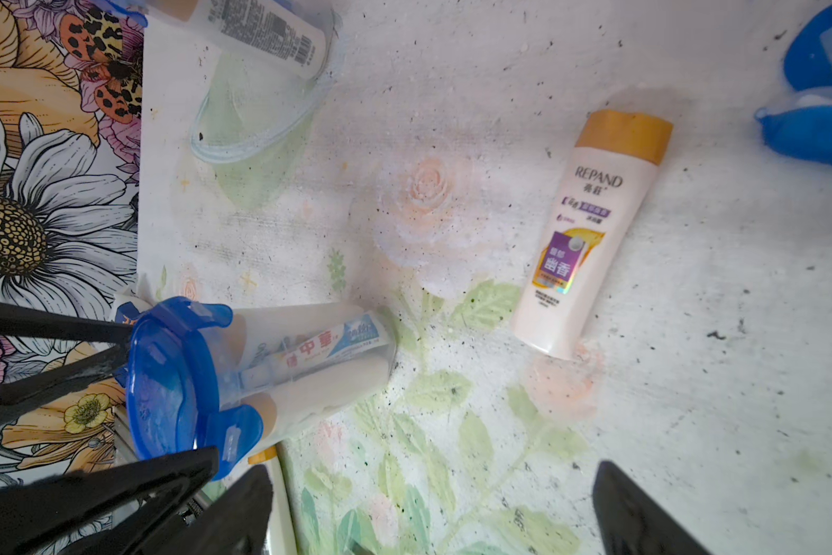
[request] If I wanted my jaws lined up with the orange-capped bottle at (591,235), how far would I slide sideways?
A: 3.1 in left B: 3.1 in right
[reply] B
[request] I'd like to know the vertical offset, gripper frame, from my fingers' line to the orange-capped bottle at (591,235).
A: 1.0 in down B: 1.0 in up
[reply] B
[request] How far should the end effector advance along its axis to be level with the orange-capped bottle at (591,235)?
A: 4.1 in B: 12.6 in C: 7.2 in D: 2.4 in
[reply] A
